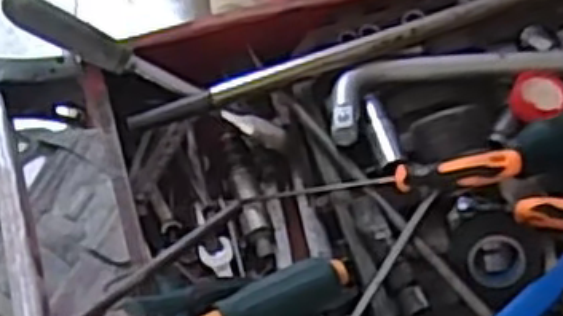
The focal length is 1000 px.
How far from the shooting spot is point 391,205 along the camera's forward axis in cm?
72.6

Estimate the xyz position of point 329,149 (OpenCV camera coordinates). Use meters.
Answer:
(0.036, -0.006, 0.757)

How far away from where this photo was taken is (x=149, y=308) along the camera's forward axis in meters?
0.647

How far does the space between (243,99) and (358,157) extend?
0.106m

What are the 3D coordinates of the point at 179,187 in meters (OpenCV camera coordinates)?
(-0.082, 0.024, 0.802)

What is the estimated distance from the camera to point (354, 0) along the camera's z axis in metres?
0.823

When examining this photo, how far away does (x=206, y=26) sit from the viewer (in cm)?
79.3

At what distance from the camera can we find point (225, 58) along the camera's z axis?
0.804 metres

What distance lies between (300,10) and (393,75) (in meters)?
0.094

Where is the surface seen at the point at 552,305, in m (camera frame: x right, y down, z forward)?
(0.179, 0.098, 0.671)

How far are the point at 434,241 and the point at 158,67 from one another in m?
0.247

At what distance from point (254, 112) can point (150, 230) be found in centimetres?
13.2

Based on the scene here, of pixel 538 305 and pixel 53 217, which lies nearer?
pixel 538 305

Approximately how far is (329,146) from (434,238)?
0.340 ft

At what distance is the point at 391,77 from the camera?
784 millimetres

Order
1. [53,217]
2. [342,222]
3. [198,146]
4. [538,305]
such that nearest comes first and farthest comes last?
[538,305] < [342,222] < [198,146] < [53,217]

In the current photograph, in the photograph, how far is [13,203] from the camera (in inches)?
27.81

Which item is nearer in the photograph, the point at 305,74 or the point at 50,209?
the point at 305,74

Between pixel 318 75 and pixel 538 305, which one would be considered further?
pixel 318 75

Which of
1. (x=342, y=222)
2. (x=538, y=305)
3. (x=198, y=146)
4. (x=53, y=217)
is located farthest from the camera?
(x=53, y=217)

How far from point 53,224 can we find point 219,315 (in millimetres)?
986

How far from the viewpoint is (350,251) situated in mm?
730

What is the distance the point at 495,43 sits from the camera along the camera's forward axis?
830 mm
